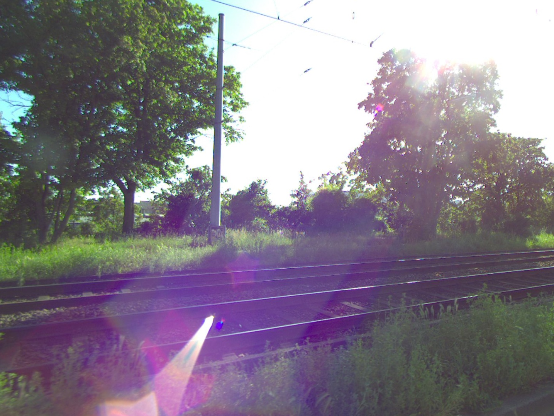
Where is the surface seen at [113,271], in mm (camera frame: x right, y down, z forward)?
(-3591, 1351, 8558)

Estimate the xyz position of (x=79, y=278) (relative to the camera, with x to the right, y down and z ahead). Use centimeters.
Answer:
(-416, 142, 821)

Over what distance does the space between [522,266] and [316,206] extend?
64.8 feet

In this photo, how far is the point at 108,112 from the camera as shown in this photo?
49.4ft

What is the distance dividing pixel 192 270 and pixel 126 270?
4.82 ft

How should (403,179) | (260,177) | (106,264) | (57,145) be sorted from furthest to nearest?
1. (260,177)
2. (403,179)
3. (57,145)
4. (106,264)

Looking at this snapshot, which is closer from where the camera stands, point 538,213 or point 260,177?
point 260,177

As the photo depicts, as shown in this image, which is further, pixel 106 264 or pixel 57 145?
pixel 57 145

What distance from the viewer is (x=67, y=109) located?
1433cm

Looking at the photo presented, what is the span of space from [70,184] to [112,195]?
16301 mm

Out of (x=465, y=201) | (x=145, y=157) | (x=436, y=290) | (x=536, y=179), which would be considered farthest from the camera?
(x=465, y=201)

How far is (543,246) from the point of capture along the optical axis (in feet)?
51.6

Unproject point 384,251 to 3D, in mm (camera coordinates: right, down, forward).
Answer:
(3645, 1431, 12694)

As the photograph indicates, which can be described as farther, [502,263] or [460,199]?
[460,199]

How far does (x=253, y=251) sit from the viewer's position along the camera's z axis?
1081 cm

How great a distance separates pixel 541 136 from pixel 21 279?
4044 cm

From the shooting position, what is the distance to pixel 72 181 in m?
15.1

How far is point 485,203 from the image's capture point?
3895 cm

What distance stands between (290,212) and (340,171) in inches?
414

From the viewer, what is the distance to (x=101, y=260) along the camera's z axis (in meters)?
8.89

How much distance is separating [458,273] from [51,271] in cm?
886

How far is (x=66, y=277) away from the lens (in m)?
8.12

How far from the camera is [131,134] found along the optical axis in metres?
22.4
